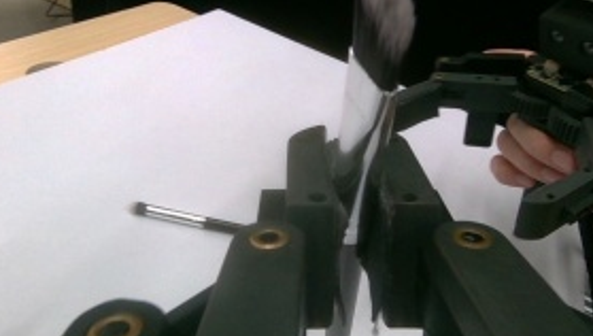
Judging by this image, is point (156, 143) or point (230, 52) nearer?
point (156, 143)

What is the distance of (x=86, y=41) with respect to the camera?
0.528 meters

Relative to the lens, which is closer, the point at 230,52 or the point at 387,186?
the point at 387,186

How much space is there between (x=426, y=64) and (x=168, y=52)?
0.660 metres

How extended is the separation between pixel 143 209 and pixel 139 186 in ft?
0.096

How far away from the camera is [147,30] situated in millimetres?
583

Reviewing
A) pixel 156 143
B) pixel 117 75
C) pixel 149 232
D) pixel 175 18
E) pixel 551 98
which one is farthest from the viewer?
pixel 175 18

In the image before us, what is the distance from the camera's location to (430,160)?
44.4 centimetres

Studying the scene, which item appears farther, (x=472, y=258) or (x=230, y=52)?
(x=230, y=52)

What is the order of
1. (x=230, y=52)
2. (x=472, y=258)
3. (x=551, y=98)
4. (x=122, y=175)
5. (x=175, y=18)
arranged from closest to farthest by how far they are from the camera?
1. (x=472, y=258)
2. (x=551, y=98)
3. (x=122, y=175)
4. (x=230, y=52)
5. (x=175, y=18)

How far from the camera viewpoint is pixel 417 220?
0.074 m

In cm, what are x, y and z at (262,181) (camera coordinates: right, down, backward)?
(-2.7, 1.0, -37.2)

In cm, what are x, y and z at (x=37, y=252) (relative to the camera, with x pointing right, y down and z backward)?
(-15.6, 5.0, -28.1)

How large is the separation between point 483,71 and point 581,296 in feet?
0.641

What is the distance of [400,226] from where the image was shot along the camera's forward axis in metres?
0.074

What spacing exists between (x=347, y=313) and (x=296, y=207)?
0.135 feet

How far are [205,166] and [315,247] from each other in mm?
306

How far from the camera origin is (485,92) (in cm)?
26.5

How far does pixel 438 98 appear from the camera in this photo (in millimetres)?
276

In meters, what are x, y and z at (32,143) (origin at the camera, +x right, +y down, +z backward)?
(-0.201, -0.019, -0.352)

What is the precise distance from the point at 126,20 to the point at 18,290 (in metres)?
0.429

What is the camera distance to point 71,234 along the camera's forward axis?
0.971 ft

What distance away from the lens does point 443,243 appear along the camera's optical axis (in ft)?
0.221
